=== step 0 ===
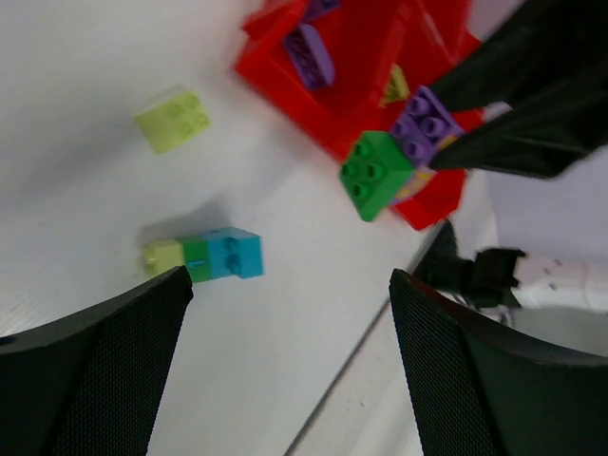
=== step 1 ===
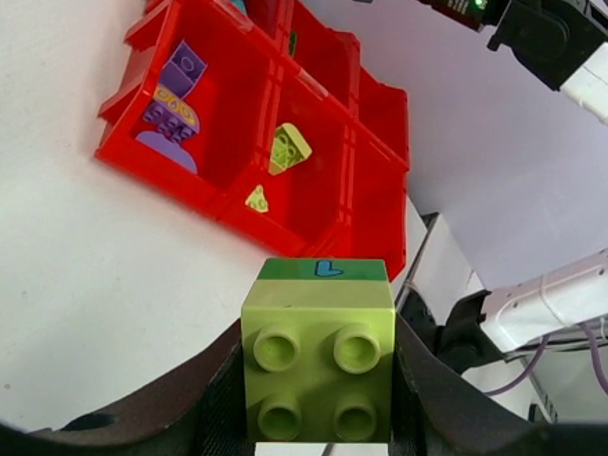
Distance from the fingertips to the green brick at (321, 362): 41 mm.
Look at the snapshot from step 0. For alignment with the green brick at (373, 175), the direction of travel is right.
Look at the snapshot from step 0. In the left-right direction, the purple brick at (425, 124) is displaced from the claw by 66 mm to the right.
